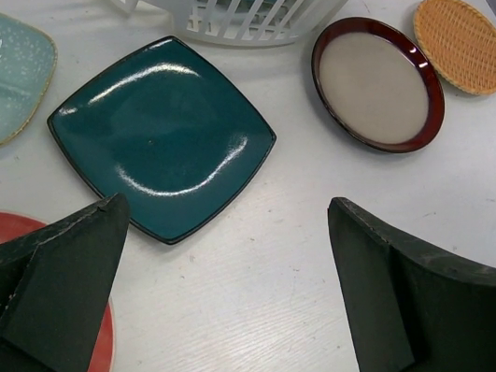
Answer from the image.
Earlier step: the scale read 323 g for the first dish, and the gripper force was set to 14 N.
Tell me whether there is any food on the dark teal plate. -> No, the dark teal plate is empty.
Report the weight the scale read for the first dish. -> The scale read 323 g for the first dish.
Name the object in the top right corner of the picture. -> A round woven wicker mat or shallow basket.
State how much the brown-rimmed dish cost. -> I can't tell what the brown-rimmed dish cost from a photo.
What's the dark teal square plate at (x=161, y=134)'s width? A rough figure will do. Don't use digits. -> eighteen centimetres
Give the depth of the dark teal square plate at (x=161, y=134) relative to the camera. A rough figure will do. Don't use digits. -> thirty-seven centimetres
